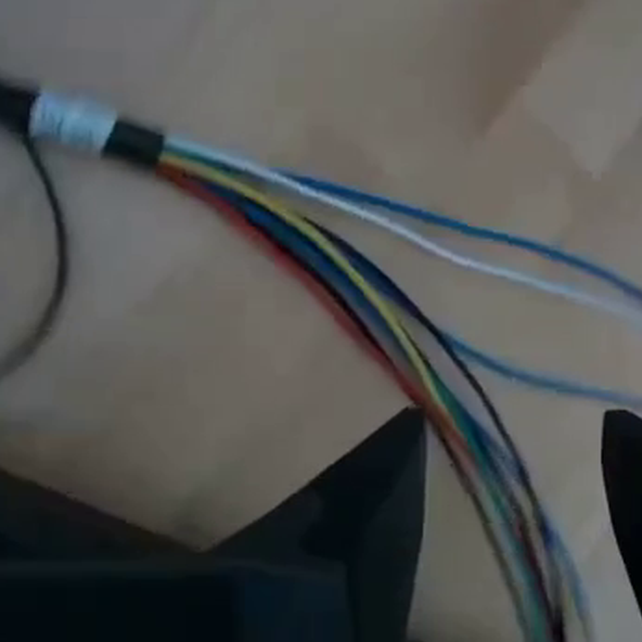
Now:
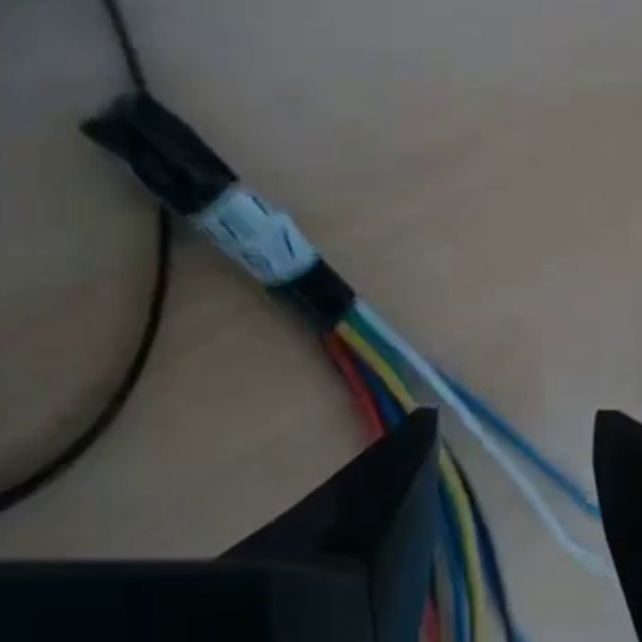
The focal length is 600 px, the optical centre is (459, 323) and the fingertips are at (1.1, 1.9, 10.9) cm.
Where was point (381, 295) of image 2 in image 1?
[192, 130]
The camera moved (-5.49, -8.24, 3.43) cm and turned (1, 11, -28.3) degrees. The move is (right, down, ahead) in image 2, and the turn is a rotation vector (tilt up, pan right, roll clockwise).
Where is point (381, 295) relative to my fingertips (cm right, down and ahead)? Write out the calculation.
Match in image 1: (192, 130)
Lens distortion: small
With the camera's turn undone = (192, 130) rotated by (-1, -11, 28.3) degrees = (186, -17)
Disparity in y = -17 - 295 = -312 px
Pixels from centre = -17 - 323 = -340 px
Depth = (focal length × move down - pixels from centre × move ahead) / disparity = (600 × (-8.24) - (-340) × 3.43) / (-312) = (-4944 - (-1166.2)) / (-312) = -3777.8 / (-312) = 12.1 cm
Right of the camera = (x - centre x) × depth / focal length = (381 - 459) × 12.1 / 600 = -1.6 cm
Down from the camera = (y - centre y) × depth / focal length = (295 - 323) × 12.1 / 600 = -0.6 cm
Offset = (right, down, depth) - fingertips = (-1.6, -0.6, 12.1) - (1.1, 1.9, 10.9) = (-2.7, -2.5, 1.2) cm
Between the fingers? no
